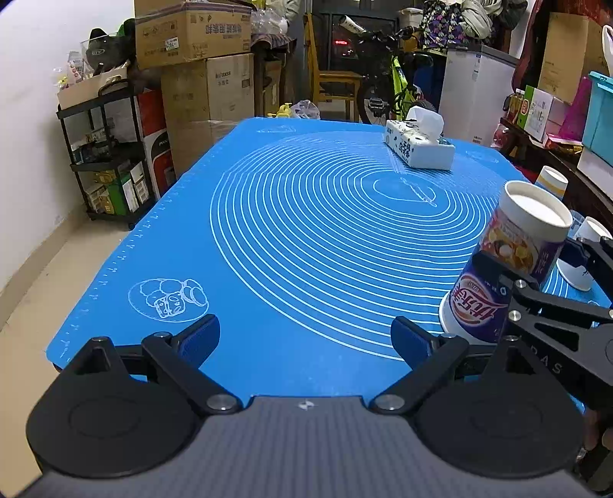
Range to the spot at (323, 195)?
37 cm

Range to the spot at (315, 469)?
4 cm

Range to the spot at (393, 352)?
20 cm

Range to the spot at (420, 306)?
23 cm

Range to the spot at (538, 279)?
14 cm

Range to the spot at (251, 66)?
110 cm

